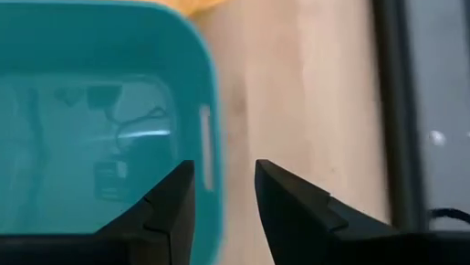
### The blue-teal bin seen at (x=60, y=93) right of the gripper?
No.

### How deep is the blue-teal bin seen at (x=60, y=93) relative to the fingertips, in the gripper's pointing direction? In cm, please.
11cm.

